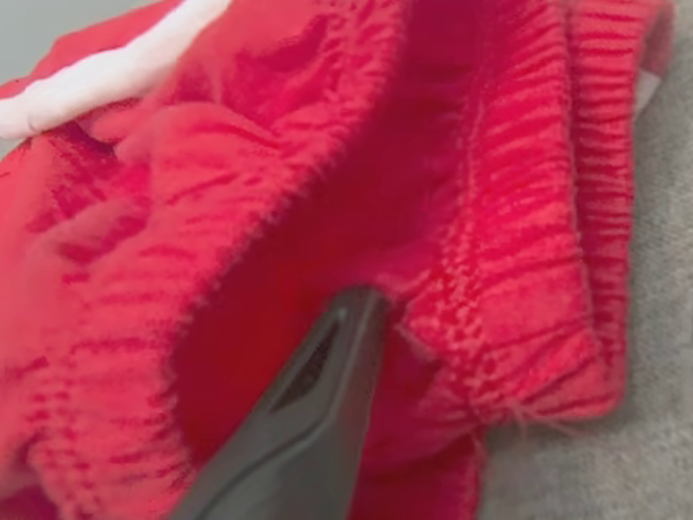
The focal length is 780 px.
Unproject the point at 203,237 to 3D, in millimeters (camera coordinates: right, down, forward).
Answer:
(-18, -3, 106)

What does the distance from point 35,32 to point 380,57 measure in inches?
32.94

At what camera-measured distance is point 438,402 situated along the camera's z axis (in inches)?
4.27

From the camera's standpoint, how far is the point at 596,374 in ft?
0.320

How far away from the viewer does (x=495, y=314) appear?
0.333 feet

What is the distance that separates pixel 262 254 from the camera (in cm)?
10.7

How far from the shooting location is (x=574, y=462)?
0.344 feet

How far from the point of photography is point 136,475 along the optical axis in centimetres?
10.0

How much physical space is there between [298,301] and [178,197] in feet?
0.071

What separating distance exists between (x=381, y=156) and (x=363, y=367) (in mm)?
34

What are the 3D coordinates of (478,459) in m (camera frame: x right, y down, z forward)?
(0.019, 0.030, 0.115)

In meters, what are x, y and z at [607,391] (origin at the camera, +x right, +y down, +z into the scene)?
(0.034, 0.018, 0.099)

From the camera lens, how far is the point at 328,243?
0.113 meters

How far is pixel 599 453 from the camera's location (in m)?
0.103

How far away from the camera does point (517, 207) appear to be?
104mm

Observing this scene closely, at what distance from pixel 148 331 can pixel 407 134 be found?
0.045 meters
